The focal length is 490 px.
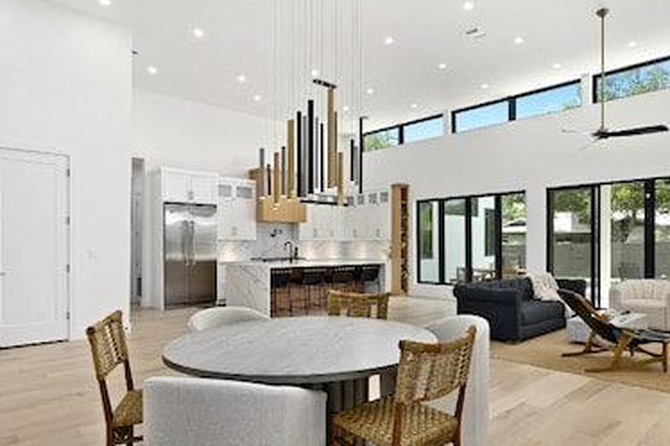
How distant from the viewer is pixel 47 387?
14.7 feet

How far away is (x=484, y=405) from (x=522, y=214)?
7.09 metres

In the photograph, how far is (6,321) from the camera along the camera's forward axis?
5.98 metres

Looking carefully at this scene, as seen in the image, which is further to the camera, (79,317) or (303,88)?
(303,88)

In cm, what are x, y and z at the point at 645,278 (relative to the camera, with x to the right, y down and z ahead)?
(491, 88, 715)

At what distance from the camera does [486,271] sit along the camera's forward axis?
9.94 m

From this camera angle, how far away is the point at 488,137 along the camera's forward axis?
968cm

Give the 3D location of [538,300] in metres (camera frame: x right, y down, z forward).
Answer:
(2.87, 1.08, 6.50)

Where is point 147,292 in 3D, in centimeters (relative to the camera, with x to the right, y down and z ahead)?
(-349, 135, 963)

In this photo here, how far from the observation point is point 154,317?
824cm

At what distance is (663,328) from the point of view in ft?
20.0

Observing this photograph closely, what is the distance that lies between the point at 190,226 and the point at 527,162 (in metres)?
6.53

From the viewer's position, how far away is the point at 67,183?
6.47m

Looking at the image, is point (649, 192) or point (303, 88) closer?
point (649, 192)

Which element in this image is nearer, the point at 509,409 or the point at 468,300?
the point at 509,409

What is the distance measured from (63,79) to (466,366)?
6.35m

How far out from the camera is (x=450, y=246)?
10.7m

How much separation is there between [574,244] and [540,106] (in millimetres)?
2771

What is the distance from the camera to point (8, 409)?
3.93m

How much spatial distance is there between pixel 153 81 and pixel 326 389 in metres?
8.32

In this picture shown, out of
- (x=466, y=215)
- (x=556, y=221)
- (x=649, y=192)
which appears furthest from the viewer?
(x=466, y=215)

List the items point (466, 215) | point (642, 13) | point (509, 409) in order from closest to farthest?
point (509, 409)
point (642, 13)
point (466, 215)

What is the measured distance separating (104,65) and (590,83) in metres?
7.55
